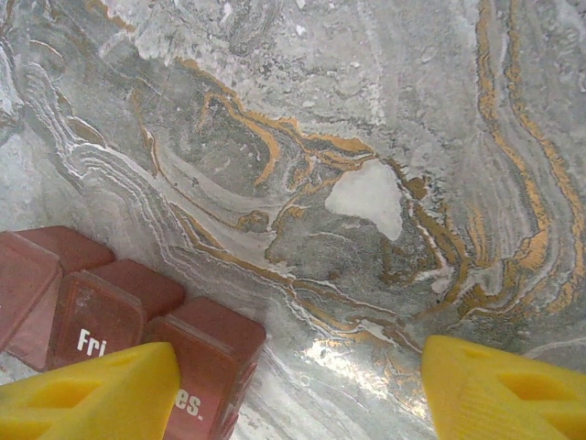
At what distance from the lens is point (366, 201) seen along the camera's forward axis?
0.313 ft

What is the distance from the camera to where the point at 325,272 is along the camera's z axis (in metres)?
0.10

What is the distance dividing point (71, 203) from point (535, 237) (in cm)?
14.1

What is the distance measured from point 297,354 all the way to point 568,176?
8.5cm

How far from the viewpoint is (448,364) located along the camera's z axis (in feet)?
0.26

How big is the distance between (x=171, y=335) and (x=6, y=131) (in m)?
0.10

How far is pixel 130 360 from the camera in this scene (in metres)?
0.08

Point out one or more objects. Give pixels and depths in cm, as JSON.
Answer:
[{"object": "containers", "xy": [119, 312], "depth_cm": 9.5}]

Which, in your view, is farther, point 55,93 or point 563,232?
point 55,93

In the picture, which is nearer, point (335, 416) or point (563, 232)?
point (563, 232)

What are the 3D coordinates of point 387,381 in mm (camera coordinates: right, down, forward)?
(27, 46, 101)

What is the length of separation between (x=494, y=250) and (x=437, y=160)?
0.03 meters

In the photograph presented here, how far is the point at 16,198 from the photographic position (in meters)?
0.13

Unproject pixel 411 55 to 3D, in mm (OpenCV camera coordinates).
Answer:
(29, -41, 87)

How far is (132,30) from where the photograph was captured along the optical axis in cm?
10.7

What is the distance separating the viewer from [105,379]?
70mm

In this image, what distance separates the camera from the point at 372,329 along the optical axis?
0.329ft

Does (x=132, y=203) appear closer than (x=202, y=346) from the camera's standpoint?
No
